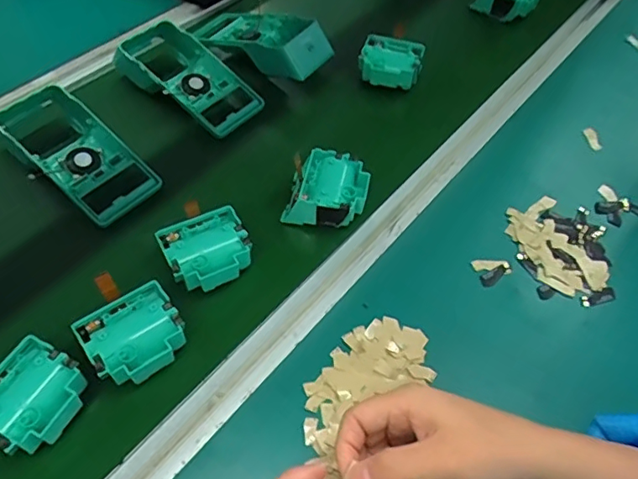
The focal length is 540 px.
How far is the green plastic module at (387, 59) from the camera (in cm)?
68.7
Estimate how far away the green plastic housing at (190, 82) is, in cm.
65.1
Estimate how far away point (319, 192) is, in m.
0.53
